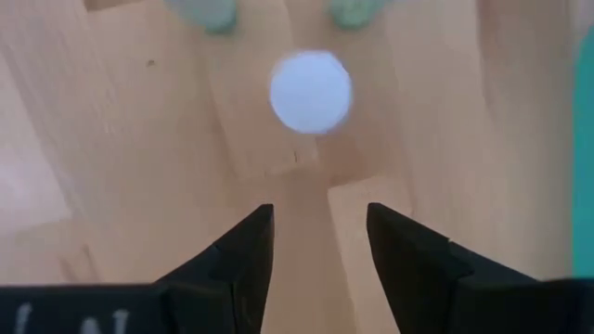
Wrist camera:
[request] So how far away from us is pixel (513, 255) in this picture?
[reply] 17.7 cm
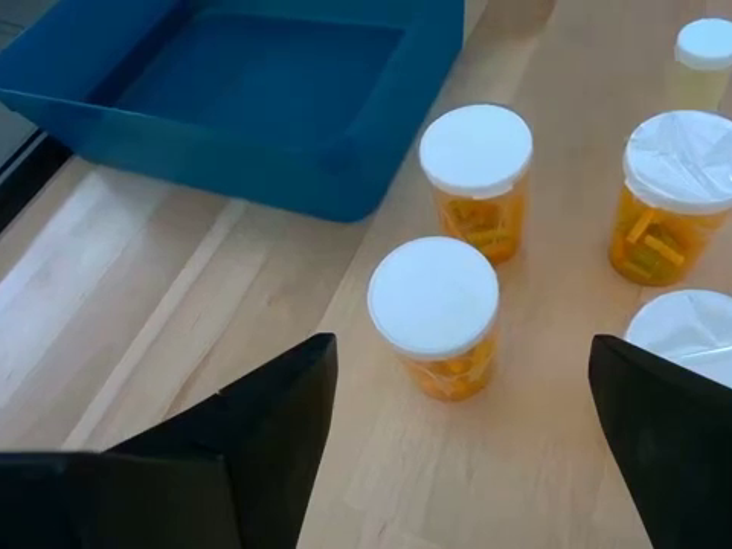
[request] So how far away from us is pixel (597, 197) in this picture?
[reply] 25.0 cm
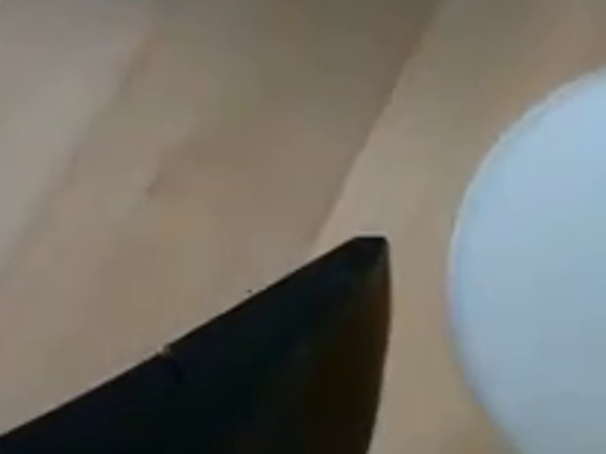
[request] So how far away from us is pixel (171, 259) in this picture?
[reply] 17.3 cm
